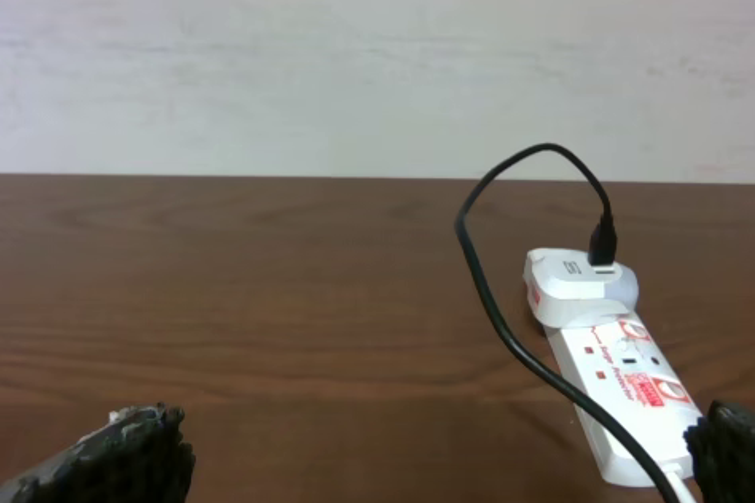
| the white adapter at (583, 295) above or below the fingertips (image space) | above |
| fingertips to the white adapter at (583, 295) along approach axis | 9 inches |
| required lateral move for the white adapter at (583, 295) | right |
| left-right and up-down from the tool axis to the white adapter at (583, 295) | 4 inches to the right, then 3 inches down |
